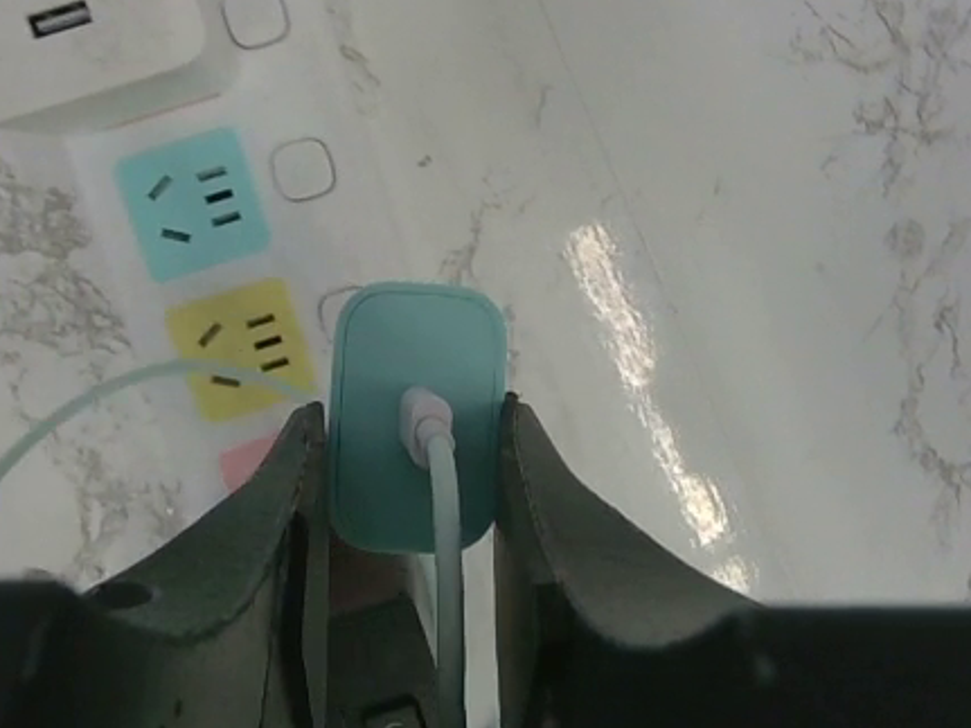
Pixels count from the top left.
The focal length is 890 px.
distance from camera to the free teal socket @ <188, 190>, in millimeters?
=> About 236 millimeters
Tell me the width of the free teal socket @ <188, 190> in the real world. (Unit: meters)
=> About 0.034 meters
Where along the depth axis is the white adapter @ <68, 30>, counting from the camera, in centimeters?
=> About 17.6 centimeters
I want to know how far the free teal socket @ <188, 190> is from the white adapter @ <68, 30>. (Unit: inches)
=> About 2.6 inches
